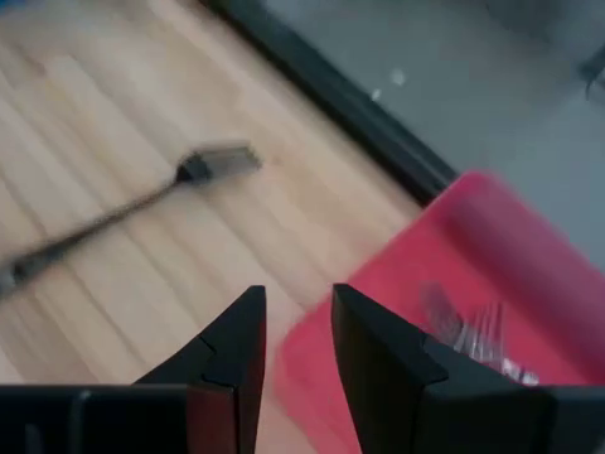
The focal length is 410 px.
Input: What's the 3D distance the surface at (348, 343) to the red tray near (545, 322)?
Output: 255mm
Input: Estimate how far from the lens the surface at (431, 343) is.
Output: 75mm
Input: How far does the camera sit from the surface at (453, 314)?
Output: 286mm
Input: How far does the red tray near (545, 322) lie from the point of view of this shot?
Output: 292mm
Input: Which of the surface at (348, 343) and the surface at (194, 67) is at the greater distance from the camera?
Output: the surface at (194, 67)
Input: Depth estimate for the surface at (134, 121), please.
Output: 291mm
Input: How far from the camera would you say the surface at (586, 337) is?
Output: 279mm
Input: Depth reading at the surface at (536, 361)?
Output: 287mm
